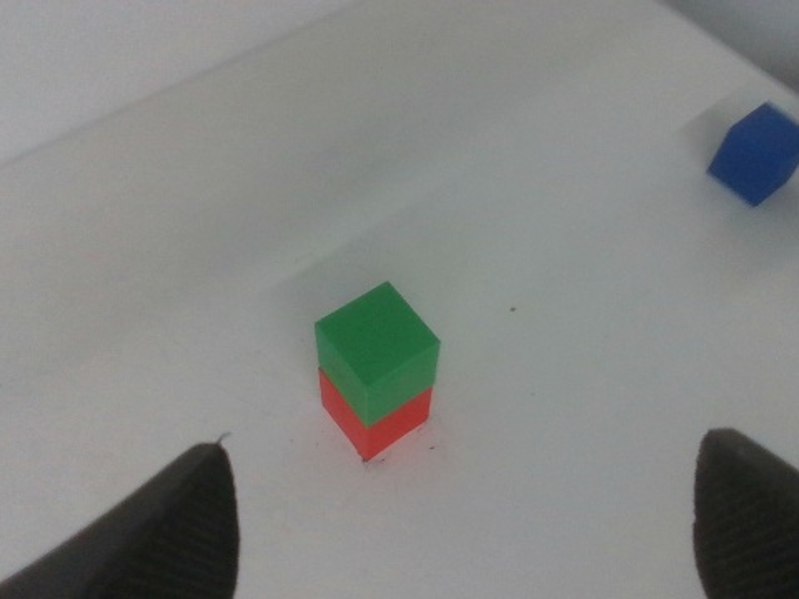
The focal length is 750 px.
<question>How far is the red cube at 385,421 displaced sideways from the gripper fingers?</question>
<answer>Probably 0.036 meters left.</answer>
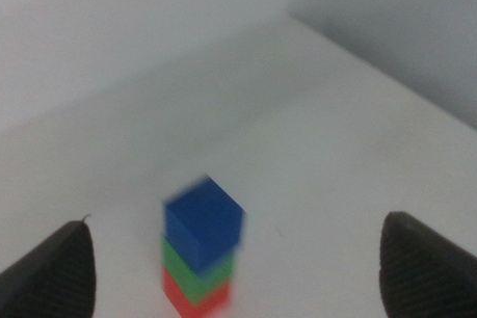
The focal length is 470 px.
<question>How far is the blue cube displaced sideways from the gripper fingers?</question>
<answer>Probably 0.019 meters left.</answer>
